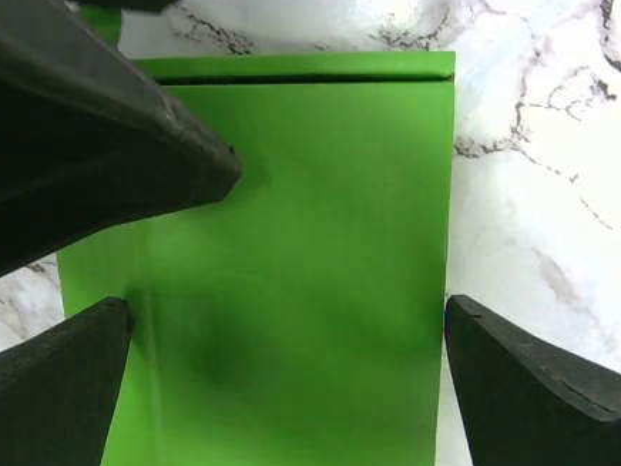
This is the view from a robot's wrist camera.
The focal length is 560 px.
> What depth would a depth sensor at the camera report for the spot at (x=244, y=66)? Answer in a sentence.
The z-distance from the camera to the spot at (x=244, y=66) is 5.4 in.
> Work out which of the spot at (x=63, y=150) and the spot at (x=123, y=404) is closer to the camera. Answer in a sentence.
Of the spot at (x=123, y=404) and the spot at (x=63, y=150), the one nearer the lens is the spot at (x=63, y=150).
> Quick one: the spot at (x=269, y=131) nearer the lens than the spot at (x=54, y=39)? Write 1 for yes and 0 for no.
0
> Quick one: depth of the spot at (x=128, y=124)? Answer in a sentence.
The spot at (x=128, y=124) appears at a camera distance of 3.1 in.
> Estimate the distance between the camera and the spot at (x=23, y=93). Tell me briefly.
The spot at (x=23, y=93) is at a depth of 2.6 in.
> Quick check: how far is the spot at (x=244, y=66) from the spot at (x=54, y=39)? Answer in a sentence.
The segment joining the spot at (x=244, y=66) and the spot at (x=54, y=39) has a length of 3.1 in.
